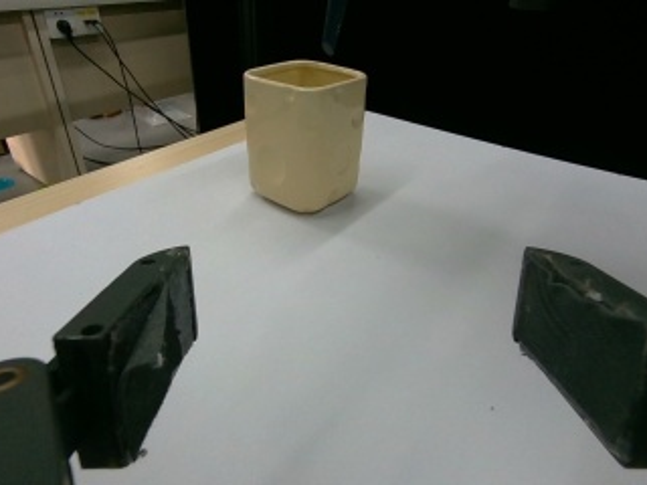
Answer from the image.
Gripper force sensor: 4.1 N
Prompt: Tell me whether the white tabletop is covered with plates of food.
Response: No, it isn't.

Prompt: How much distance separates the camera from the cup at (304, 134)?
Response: approximately 343mm

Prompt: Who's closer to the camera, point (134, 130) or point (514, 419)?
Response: point (514, 419)

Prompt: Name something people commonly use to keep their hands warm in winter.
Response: Mittens

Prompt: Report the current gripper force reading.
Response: The gripper force sensor reads 4.1 N.

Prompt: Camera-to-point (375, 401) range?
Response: approximately 234mm

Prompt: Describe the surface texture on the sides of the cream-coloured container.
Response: Glossy with shallow round dimples

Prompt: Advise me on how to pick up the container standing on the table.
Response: Grip opposite sides gently; it may be breakable.

